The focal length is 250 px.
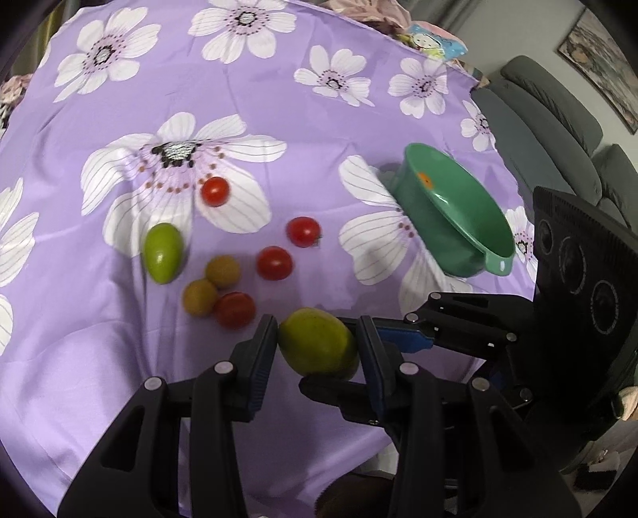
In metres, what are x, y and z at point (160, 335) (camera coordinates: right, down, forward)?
(-0.107, 0.050, 0.134)

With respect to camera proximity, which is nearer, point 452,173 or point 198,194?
point 198,194

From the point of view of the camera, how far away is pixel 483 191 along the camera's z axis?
317mm

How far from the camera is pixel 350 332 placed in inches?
4.71

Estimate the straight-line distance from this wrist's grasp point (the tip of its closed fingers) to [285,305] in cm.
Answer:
6.2

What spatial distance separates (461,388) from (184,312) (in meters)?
0.168

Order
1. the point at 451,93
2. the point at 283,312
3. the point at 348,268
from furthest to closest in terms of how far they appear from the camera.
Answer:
the point at 451,93 > the point at 348,268 > the point at 283,312

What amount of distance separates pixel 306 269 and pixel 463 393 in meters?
0.164

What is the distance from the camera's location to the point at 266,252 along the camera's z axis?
0.603 feet

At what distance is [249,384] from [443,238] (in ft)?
0.738

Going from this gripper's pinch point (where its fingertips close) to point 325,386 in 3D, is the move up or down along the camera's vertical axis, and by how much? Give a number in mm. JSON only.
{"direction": "down", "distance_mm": 21}

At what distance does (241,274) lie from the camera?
7.34 inches

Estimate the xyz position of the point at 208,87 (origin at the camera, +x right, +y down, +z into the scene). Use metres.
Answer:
(-0.190, -0.296, 0.307)

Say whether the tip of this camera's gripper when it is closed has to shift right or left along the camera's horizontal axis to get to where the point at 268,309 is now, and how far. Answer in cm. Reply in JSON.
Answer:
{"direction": "left", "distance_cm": 3.9}

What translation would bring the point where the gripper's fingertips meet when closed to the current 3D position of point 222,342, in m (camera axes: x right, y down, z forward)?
(-0.067, 0.021, 0.022)

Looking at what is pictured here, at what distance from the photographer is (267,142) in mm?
237

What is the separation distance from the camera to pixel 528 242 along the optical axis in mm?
540

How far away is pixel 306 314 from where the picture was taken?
4.67 inches

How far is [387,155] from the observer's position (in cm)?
38.6

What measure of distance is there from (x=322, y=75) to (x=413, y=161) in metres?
0.405

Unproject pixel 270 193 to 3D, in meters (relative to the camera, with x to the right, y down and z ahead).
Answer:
(-0.050, -0.068, 0.239)

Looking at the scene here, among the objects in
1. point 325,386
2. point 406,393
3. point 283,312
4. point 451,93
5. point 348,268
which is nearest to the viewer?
point 406,393

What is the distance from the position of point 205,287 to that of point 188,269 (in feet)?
0.111

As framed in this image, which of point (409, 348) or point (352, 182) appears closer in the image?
point (409, 348)

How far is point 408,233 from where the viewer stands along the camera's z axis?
9.64 inches

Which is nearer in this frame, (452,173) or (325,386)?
(325,386)

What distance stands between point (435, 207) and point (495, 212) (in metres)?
0.185
